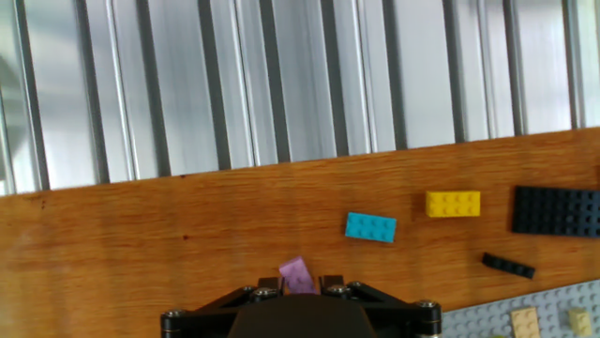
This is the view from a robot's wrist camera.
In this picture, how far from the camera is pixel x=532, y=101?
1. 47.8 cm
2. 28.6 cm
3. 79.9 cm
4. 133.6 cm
2. 28.6 cm
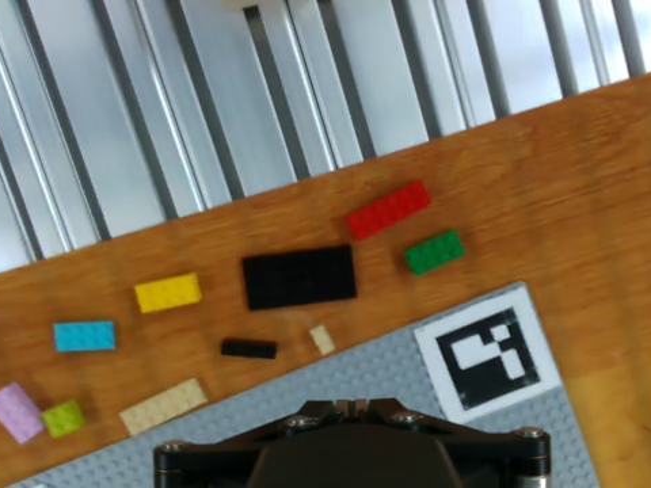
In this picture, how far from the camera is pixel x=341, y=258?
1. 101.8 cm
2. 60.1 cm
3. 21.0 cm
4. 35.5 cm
4. 35.5 cm
